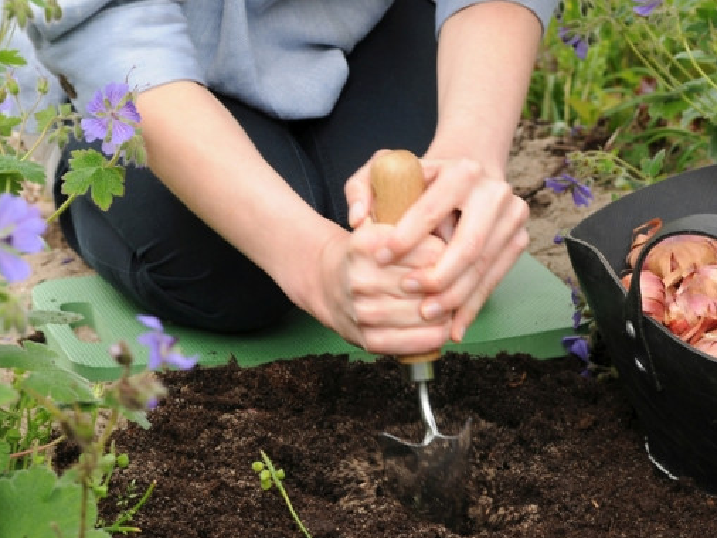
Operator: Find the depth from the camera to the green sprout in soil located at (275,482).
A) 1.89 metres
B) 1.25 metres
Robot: B
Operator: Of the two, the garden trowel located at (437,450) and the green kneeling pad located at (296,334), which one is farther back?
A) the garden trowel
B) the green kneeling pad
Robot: B
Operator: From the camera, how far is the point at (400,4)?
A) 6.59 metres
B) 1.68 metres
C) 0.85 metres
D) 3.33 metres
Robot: B
